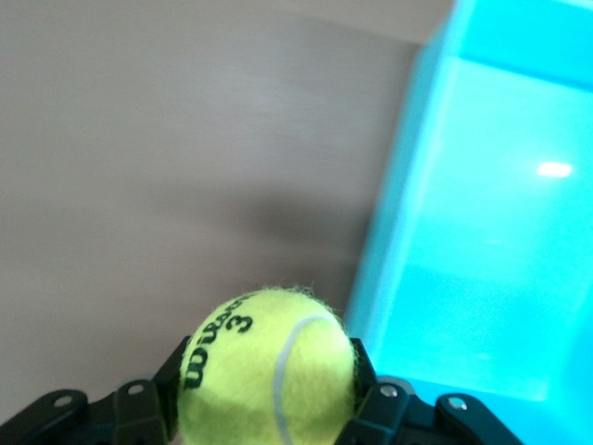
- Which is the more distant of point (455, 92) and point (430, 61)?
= point (455, 92)
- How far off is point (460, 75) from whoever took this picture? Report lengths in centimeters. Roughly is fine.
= 30
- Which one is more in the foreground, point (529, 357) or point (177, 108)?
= point (177, 108)
